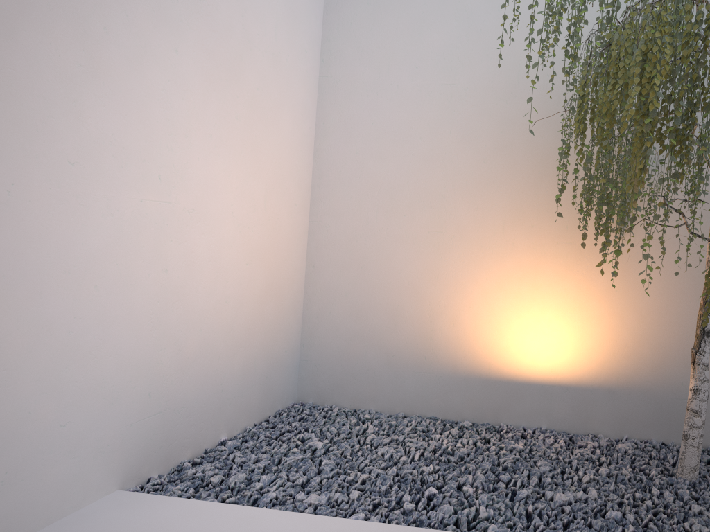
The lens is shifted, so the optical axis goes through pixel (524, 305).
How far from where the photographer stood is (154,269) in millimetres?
2331

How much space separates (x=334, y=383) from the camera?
146 inches

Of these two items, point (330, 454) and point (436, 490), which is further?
point (330, 454)

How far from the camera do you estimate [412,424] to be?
346 centimetres

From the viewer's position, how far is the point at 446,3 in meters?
3.44

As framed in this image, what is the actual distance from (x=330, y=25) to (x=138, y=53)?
1.61 m

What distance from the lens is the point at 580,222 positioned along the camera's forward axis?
3270mm

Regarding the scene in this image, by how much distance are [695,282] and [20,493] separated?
315cm

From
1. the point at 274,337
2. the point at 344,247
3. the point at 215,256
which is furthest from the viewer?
the point at 344,247

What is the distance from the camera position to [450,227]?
355 cm

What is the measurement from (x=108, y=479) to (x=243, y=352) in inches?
37.2

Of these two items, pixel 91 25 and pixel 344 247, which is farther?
pixel 344 247

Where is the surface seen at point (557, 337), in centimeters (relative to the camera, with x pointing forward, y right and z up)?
(355, 23, -19)

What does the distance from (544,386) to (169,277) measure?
208cm

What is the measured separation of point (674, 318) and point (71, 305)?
9.42 ft

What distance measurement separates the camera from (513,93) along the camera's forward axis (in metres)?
3.45

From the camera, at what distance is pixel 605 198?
2.89 m

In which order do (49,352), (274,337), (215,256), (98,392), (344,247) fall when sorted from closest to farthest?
(49,352)
(98,392)
(215,256)
(274,337)
(344,247)

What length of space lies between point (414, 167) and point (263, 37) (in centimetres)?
104

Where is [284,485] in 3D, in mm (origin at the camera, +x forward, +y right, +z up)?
(2503, -992, -773)

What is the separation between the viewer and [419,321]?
142 inches

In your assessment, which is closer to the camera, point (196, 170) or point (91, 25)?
point (91, 25)

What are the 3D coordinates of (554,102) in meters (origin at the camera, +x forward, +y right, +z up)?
(3.43, 0.18, 1.19)
